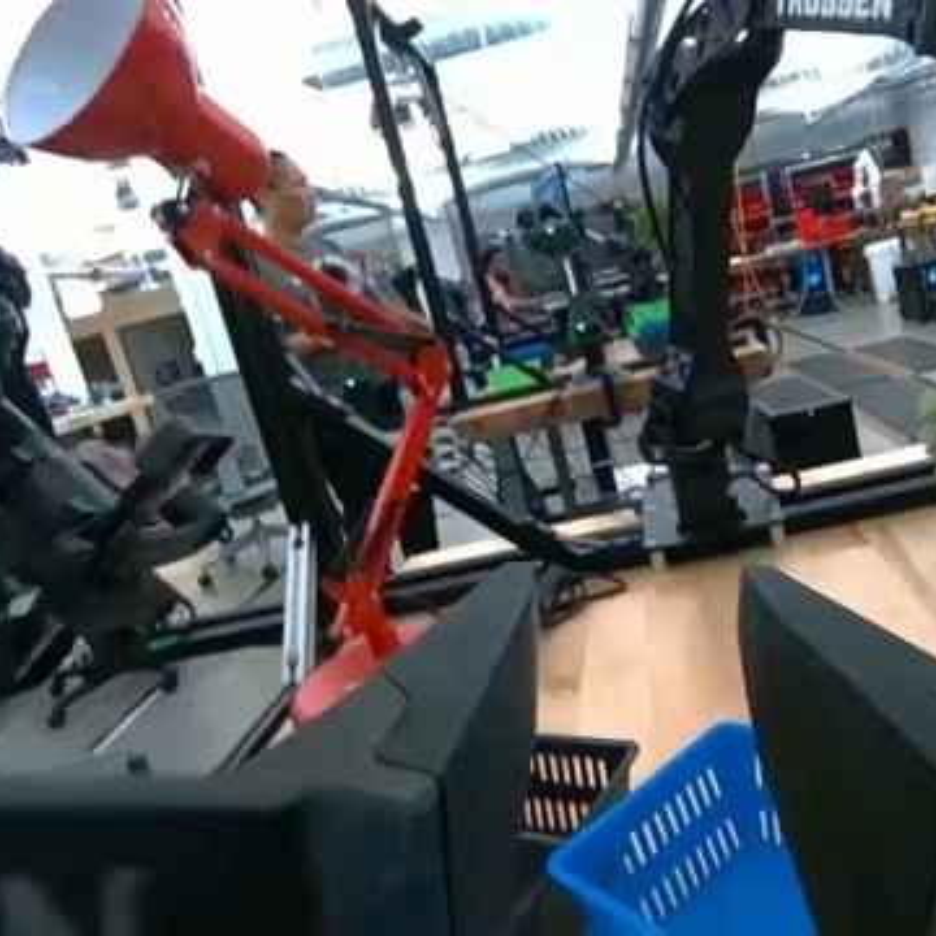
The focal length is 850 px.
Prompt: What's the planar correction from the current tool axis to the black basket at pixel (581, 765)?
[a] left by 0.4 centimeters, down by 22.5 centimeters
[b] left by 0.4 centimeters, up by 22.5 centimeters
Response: [a]

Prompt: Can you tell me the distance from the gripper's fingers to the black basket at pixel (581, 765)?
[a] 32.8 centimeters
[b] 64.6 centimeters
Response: [a]

